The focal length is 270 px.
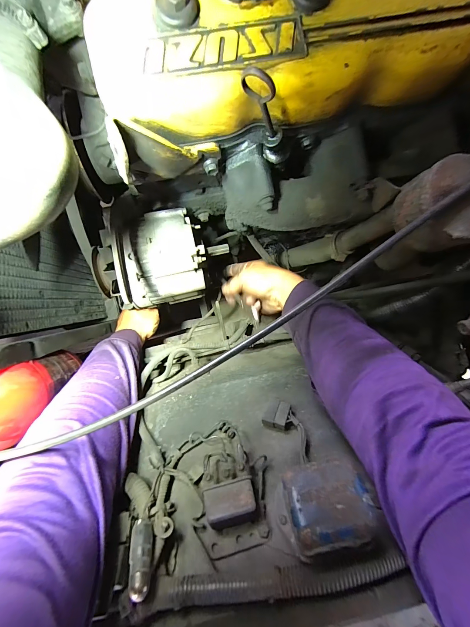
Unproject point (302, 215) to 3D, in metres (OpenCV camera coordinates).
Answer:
(0.086, -0.125, 0.346)

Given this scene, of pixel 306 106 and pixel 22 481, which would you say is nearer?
pixel 22 481

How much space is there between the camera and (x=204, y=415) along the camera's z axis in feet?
1.146

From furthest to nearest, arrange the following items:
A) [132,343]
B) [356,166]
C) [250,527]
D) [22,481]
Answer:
[132,343] > [356,166] > [250,527] > [22,481]

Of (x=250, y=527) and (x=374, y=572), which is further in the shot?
(x=250, y=527)

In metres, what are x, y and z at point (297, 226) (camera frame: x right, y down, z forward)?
(0.082, -0.115, 0.360)

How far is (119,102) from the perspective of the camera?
0.782ft

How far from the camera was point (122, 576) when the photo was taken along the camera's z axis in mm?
223

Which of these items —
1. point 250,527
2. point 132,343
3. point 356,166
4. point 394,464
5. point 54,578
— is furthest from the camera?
point 132,343

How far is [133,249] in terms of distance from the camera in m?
0.364

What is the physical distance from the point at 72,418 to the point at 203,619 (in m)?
0.200

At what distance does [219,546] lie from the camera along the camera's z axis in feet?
0.832

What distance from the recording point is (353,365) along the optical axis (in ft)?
0.892

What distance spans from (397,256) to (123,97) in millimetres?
372

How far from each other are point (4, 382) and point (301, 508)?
27.9 cm

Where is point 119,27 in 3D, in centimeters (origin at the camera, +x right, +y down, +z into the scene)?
(-9.6, -23.8, 22.5)

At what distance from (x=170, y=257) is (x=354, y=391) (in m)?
0.275

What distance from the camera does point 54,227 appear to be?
0.467 metres

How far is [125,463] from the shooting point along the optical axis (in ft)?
0.933

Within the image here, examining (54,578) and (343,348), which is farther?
(343,348)

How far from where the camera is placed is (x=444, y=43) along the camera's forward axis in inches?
9.95

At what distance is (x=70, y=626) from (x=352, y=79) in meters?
0.465

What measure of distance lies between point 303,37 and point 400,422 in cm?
34.3
